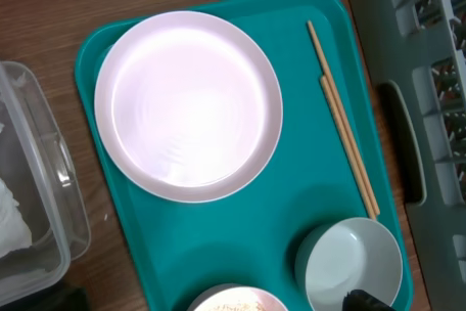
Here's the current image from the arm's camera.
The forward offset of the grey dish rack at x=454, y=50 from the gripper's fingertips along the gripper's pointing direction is 26 cm.
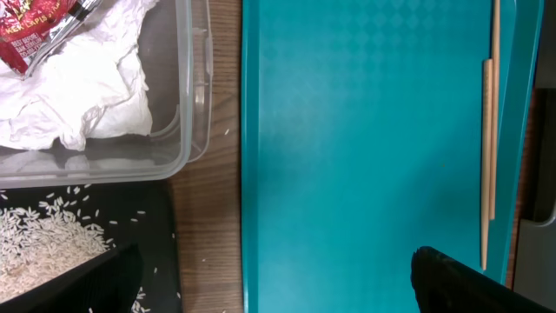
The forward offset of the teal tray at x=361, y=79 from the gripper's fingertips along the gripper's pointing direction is 22 cm.
